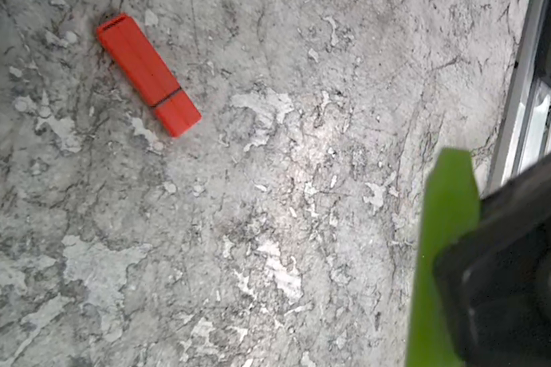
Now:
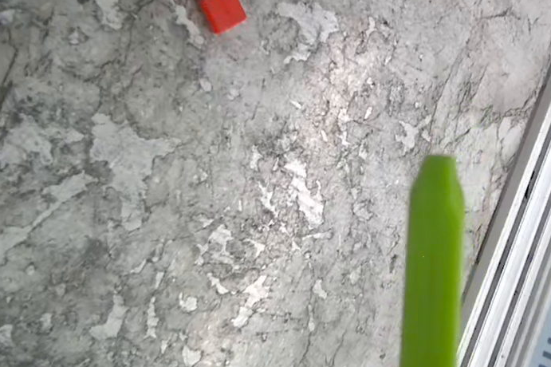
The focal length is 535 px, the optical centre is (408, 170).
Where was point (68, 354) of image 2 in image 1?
out of view
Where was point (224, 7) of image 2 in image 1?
[178, 111]
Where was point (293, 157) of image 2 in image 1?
[264, 239]
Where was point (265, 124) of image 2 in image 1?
[233, 213]
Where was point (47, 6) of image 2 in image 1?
[6, 144]
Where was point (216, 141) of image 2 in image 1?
[187, 238]
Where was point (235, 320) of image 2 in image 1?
out of view
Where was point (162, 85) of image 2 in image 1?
[127, 196]
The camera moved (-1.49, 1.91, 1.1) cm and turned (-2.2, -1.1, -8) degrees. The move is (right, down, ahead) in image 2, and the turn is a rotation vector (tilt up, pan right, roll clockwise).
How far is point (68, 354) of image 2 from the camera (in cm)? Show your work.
In image 1: out of view, so can't triangulate
Depth ≈ 22.6 cm
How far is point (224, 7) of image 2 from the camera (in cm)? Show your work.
In image 1: (178, 111)
Lens distortion: small, but non-square pixels can throw off triangulation
Depth ≈ 24.5 cm
